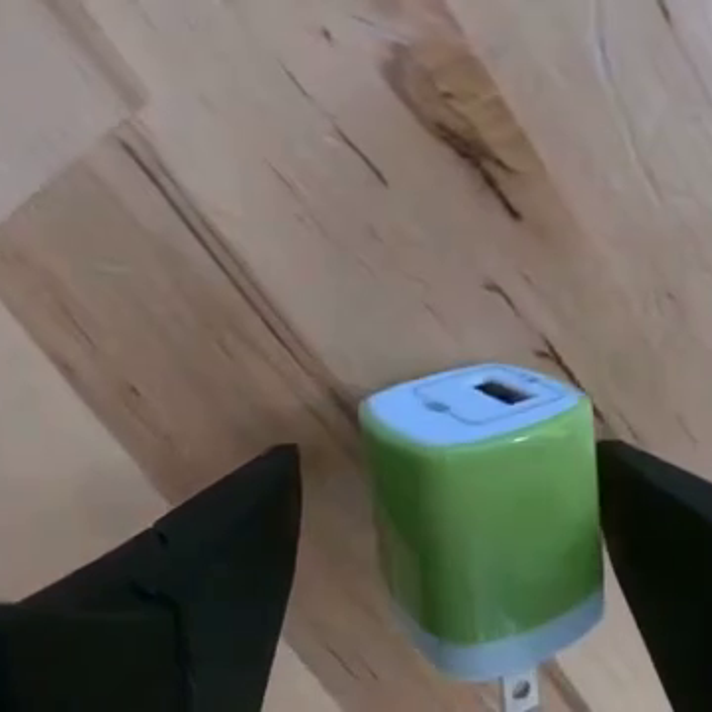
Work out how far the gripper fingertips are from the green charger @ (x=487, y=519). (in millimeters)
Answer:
Roughly 25 mm.
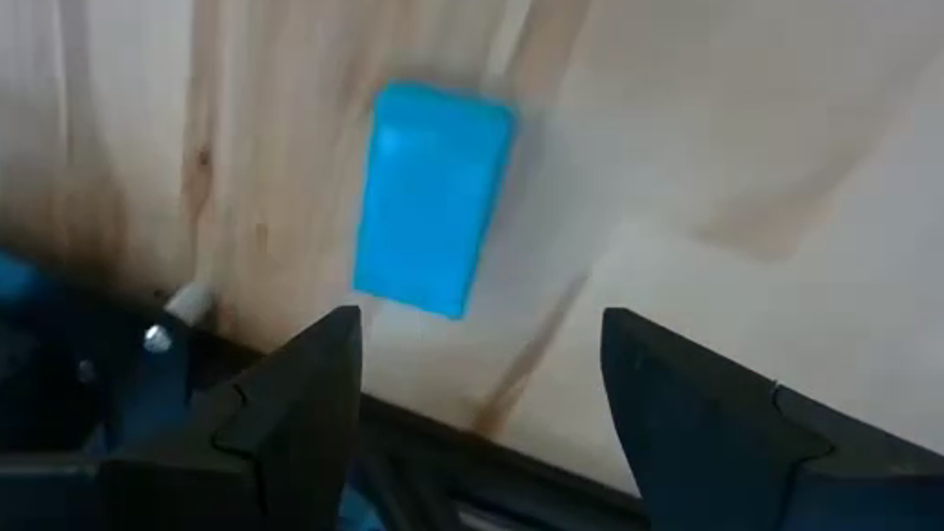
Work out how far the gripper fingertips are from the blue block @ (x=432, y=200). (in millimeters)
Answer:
Roughly 64 mm.
